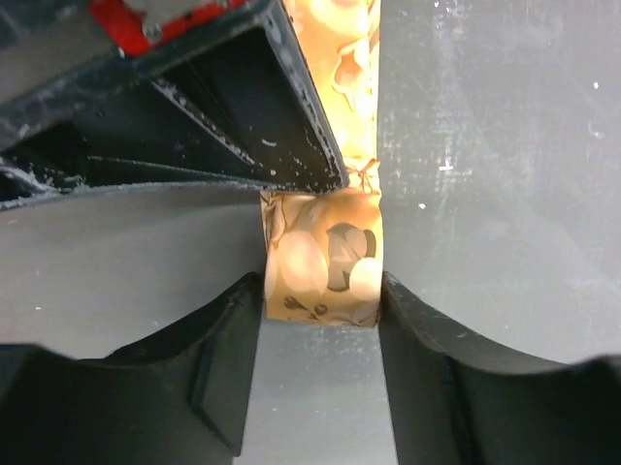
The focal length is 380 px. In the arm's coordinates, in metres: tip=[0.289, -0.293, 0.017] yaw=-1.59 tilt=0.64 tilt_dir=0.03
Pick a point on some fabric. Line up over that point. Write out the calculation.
Fabric: pixel (324, 239)
Where the gripper would land: (317, 281)
Error right in the image ≈ 0.004 m
Error up in the image ≈ 0.025 m
Image right, in the arm's axes = (cos(yaw), sin(yaw)) = (cos(-1.59), sin(-1.59)) = (-0.019, -1.000)
Image up, in the arm's axes = (-sin(yaw), cos(yaw)) = (1.000, -0.019)
Move = error right * image right + error up * image up = 0.004 * (-0.019, -1.000) + 0.025 * (1.000, -0.019) = (0.025, -0.004) m
Target = tip + move = (0.289, -0.293) + (0.025, -0.004) = (0.314, -0.297) m
Length of the move = sqrt(0.025^2 + (-0.004)^2) = 0.025 m
Already lined up (within 0.02 m)? 0.025 >= 0.02, so no
